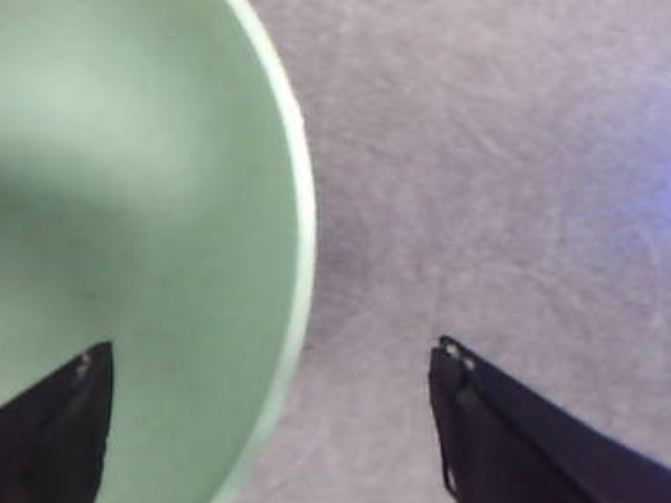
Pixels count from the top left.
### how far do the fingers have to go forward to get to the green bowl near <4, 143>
Around 10.9 cm.

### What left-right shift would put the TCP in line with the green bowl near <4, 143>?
Left 7.8 cm.

